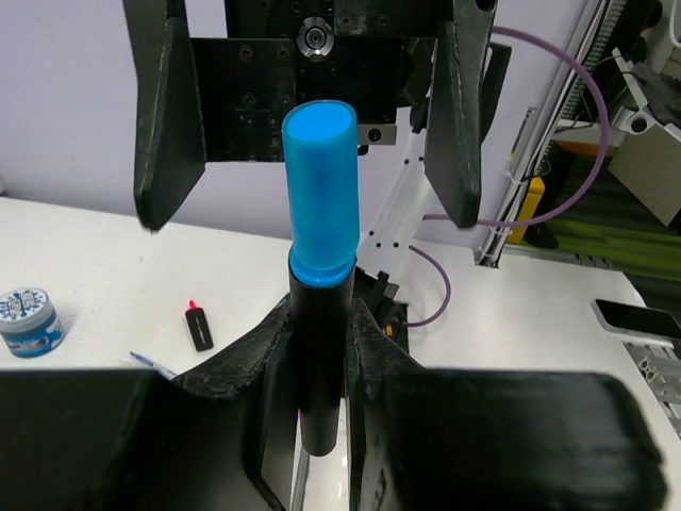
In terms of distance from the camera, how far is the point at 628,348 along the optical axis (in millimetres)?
699

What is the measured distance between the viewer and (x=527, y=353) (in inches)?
26.17

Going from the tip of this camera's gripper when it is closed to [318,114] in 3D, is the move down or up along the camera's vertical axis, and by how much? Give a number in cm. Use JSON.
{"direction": "up", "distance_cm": 4.7}

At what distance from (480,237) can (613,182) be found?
3177mm

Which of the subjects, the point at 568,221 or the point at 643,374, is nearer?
the point at 643,374

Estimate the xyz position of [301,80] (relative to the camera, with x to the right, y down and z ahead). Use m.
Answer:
(-0.017, -0.078, 0.181)

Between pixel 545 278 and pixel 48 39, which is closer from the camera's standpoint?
pixel 48 39

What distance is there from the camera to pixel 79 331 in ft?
1.946

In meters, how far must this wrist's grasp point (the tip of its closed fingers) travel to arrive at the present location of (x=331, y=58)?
0.106

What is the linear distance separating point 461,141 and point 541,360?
0.635 metres

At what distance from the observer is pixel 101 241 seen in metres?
0.754

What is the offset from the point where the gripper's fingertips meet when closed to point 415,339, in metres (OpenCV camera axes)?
(0.125, 0.110, 0.516)

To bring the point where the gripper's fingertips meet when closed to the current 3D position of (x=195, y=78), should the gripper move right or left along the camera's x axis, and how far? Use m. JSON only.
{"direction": "left", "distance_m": 0.047}

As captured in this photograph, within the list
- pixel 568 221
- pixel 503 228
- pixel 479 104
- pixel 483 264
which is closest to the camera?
pixel 479 104

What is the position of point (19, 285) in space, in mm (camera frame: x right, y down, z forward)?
(-503, 42, 647)

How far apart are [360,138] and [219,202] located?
2.277 feet

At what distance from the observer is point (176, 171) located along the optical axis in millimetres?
133

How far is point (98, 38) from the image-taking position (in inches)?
26.42

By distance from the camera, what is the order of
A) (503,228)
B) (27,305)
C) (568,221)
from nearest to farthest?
(27,305), (503,228), (568,221)

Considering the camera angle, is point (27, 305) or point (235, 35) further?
point (27, 305)

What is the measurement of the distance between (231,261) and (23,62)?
1.582 ft

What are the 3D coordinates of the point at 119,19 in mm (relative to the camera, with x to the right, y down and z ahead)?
(-348, -378, 652)

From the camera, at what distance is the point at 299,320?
4.37 inches

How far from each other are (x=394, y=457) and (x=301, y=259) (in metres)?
0.073

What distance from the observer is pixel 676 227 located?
2.830 metres

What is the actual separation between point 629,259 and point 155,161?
2.910m

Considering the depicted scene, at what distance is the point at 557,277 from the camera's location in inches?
32.77
